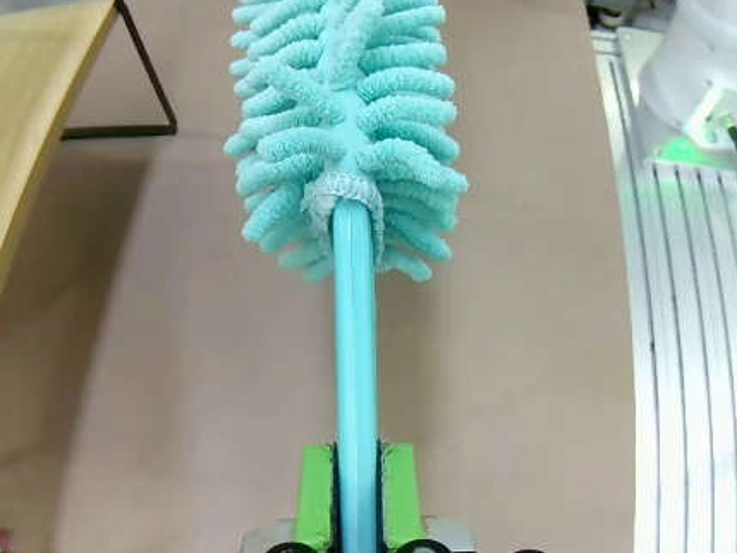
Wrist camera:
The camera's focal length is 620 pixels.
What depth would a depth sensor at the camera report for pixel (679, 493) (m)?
0.510
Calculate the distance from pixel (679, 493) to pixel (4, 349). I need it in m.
0.617
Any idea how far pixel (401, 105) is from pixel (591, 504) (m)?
0.334
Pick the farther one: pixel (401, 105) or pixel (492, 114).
pixel (492, 114)
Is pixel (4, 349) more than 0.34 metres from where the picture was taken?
Yep
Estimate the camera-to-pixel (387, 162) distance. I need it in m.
0.152
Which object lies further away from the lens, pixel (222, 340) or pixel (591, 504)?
pixel (222, 340)
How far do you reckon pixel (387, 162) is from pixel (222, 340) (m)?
0.330
